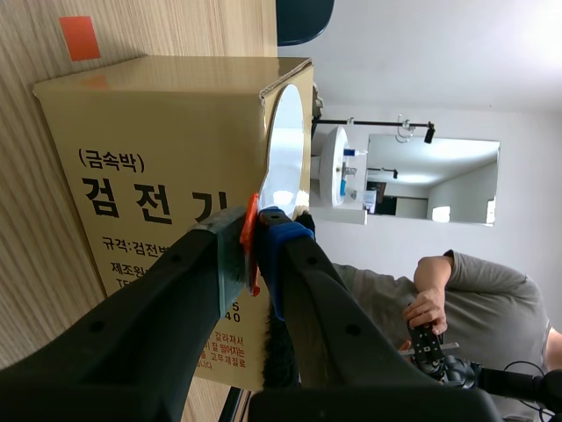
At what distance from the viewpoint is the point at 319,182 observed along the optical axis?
233.1 cm

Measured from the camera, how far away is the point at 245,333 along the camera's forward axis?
0.573ft

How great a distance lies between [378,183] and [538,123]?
3.570 ft

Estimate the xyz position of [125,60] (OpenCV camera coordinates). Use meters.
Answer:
(-0.093, -0.086, 0.197)

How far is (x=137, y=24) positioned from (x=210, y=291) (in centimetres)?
18.7

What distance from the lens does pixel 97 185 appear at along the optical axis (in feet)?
0.510

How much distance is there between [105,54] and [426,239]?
242.8 centimetres

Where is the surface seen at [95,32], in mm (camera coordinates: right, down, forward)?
(-98, -90, 174)

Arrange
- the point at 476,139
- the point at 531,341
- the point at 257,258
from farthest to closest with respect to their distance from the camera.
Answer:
the point at 476,139 > the point at 531,341 > the point at 257,258

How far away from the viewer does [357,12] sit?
1.420 metres

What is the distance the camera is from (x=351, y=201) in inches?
97.21

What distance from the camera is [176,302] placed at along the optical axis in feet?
0.249

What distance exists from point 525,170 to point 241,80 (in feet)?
8.427

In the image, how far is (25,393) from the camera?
4.4cm

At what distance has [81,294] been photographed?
0.594 ft

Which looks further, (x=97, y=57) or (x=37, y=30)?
(x=97, y=57)

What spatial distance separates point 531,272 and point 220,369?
2.545 m

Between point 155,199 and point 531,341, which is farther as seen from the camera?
point 531,341

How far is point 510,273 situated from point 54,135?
3.552ft

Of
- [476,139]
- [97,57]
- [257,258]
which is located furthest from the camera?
[476,139]

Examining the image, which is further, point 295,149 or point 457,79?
point 457,79

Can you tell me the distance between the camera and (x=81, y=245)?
178 millimetres

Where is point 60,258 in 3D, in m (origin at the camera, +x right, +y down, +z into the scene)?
(-0.110, 0.024, 0.166)
